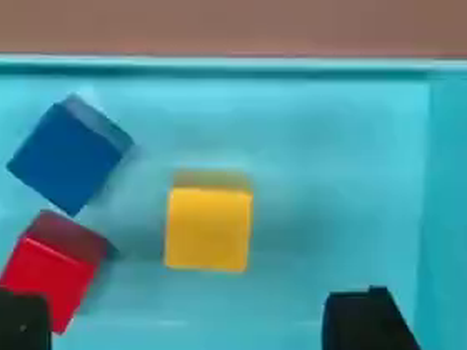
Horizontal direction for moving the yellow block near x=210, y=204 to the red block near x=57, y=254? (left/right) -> left
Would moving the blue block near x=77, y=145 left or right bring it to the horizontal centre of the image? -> right
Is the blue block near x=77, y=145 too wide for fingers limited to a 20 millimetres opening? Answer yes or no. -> yes
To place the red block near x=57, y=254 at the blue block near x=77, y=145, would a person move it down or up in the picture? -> up
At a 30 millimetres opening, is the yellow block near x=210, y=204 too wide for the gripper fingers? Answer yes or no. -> yes
